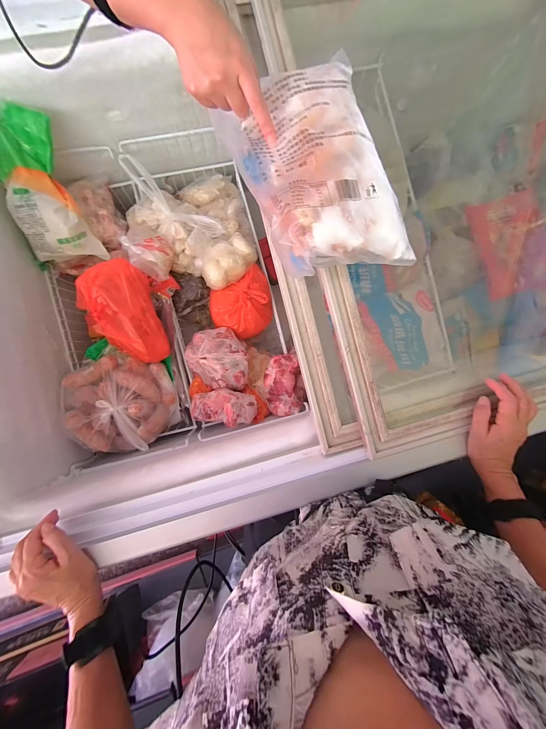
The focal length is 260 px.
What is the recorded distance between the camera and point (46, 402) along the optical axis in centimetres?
58.5

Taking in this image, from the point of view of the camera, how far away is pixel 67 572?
1.121 ft

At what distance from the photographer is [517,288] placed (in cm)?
77.3

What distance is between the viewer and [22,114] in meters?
0.49

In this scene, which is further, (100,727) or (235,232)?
(235,232)

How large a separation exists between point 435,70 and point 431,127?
13.1 cm

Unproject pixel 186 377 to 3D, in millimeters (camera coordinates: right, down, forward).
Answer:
(-245, 35, 741)

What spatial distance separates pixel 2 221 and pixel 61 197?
15.2 centimetres

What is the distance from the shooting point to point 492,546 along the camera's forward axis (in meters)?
0.22

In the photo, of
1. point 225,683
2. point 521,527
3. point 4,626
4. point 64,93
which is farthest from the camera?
point 4,626

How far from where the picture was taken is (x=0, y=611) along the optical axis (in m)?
1.09

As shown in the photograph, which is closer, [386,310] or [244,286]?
[386,310]

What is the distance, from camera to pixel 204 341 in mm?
661

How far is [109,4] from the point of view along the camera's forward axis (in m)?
0.30

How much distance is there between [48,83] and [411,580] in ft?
2.82

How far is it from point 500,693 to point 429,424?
1.148 ft

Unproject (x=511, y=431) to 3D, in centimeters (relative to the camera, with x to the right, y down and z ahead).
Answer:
(35.7, 10.0, 39.3)

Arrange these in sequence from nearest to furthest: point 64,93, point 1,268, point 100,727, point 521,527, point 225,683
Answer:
point 225,683 < point 100,727 < point 521,527 < point 64,93 < point 1,268

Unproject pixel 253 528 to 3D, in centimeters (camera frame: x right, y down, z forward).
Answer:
(-3.3, 28.3, 45.5)

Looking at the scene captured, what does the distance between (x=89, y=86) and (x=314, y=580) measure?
2.737 ft

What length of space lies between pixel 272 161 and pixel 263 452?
43.2 centimetres

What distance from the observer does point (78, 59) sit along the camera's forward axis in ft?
1.45

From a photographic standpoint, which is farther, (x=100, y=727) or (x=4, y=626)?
(x=4, y=626)
